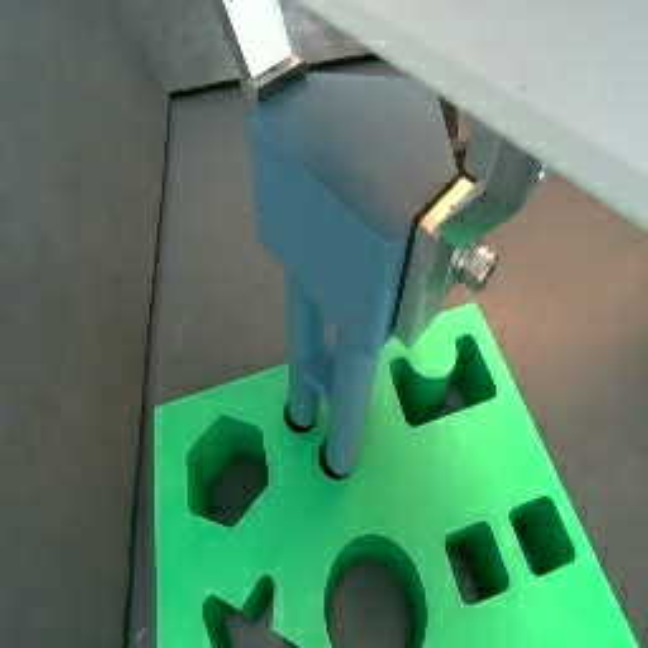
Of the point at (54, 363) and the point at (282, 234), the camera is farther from the point at (54, 363).
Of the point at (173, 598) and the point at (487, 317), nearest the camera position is the point at (173, 598).
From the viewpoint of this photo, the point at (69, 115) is 0.364 meters away.
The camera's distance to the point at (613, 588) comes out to 0.246 meters.
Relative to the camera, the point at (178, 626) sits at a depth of 0.205 meters.
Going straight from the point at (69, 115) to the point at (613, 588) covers 0.509 meters.
